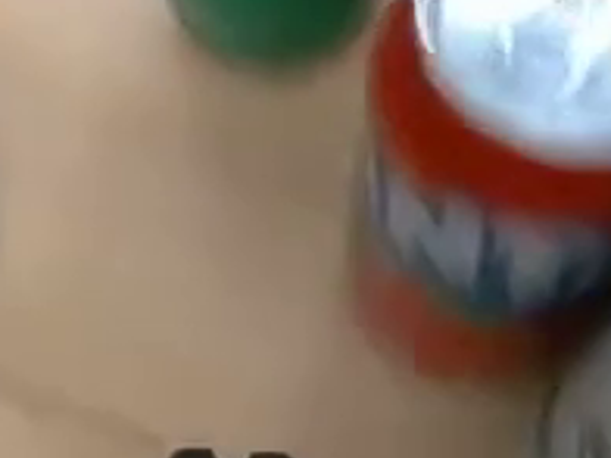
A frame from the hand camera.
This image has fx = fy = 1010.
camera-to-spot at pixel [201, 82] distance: 31.0 cm
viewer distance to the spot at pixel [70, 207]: 29.4 cm
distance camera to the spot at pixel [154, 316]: 28.1 cm
